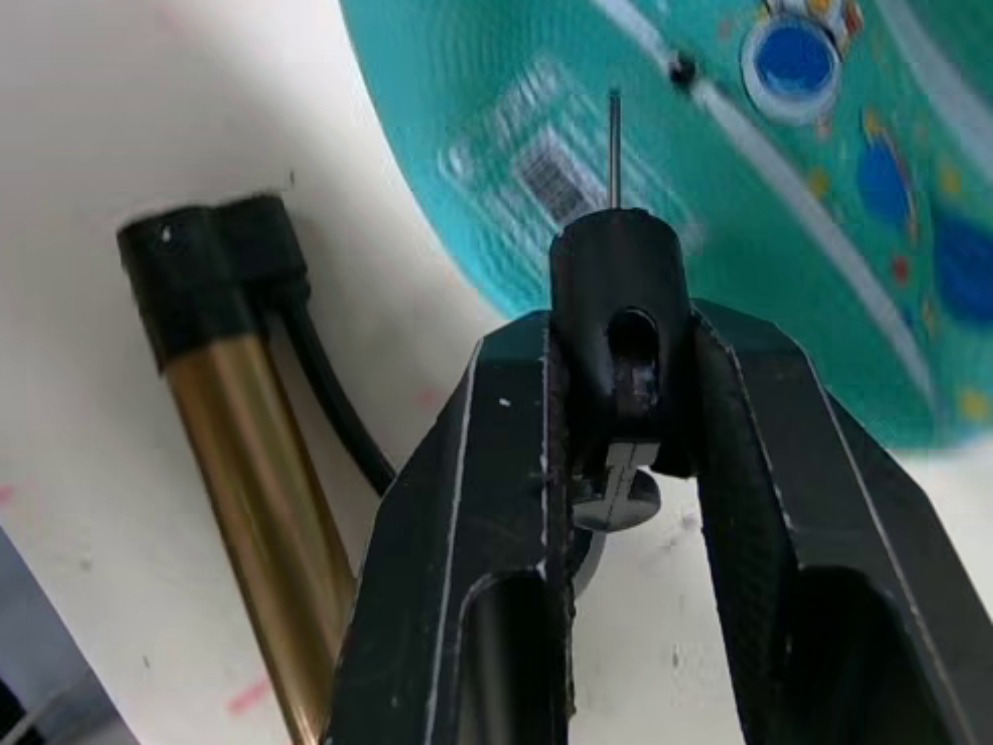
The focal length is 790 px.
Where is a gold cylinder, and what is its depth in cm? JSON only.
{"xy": [280, 534], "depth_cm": 21.1}
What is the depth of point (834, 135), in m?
0.14
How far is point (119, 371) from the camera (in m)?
0.24
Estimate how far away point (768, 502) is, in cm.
6.4
